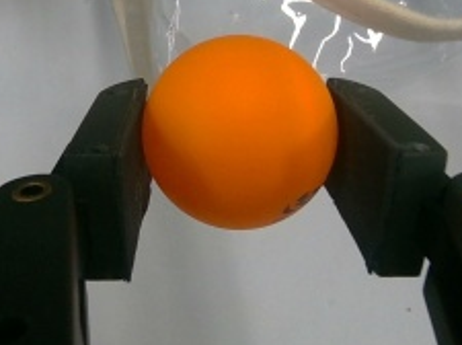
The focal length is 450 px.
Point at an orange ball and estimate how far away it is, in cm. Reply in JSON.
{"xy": [239, 124], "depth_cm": 8.8}
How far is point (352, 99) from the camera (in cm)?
9.5
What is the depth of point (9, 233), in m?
0.064
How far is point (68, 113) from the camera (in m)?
0.326
